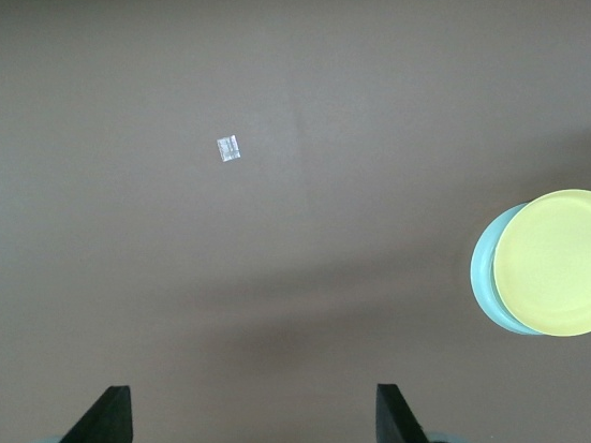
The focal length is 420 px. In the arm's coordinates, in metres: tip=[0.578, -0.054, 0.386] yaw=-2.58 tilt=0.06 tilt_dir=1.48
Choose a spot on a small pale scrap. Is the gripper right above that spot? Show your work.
Small pale scrap: pixel (227, 144)
Going straight down, the gripper lands at: (283, 245)
Offset right in the image ≈ -0.068 m
Offset up in the image ≈ 0.132 m
Image right, in the arm's axes = (cos(yaw), sin(yaw)) = (cos(-2.58), sin(-2.58)) = (-0.846, -0.533)
Image up, in the arm's axes = (-sin(yaw), cos(yaw)) = (0.533, -0.846)
Move = offset right × image right + offset up × image up = -0.068 × (-0.846, -0.533) + 0.132 × (0.533, -0.846) = (0.128, -0.075) m
Target = tip + move = (0.578, -0.054) + (0.128, -0.075) = (0.706, -0.129) m
Length of the move = √(0.128² + (-0.075)²) = 0.148 m
Lined up (within 0.02 m)? 0.148 ≥ 0.02, so no
